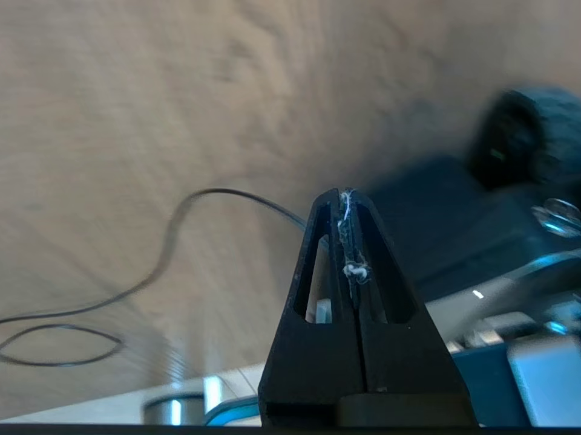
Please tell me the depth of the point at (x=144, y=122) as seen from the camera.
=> 43.7 cm or so.
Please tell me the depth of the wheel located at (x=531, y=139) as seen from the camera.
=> 41.9 cm or so.
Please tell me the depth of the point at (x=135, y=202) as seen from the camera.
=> 52.7 cm or so.
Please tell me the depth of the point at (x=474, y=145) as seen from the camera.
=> 53.8 cm or so.
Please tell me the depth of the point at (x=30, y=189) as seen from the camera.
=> 48.6 cm or so.
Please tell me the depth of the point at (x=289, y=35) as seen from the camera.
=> 38.7 cm or so.
